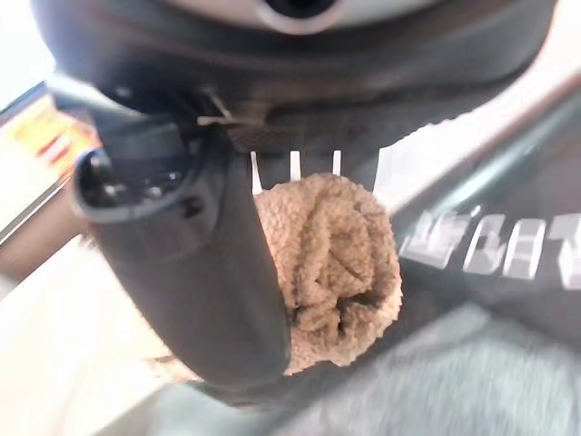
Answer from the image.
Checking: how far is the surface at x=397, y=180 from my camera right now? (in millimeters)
167mm

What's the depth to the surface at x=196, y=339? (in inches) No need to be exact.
3in

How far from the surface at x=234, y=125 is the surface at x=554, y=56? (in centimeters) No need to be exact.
24cm

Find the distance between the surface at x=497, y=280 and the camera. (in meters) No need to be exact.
0.09m

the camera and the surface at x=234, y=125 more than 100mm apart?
no

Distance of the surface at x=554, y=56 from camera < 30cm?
yes

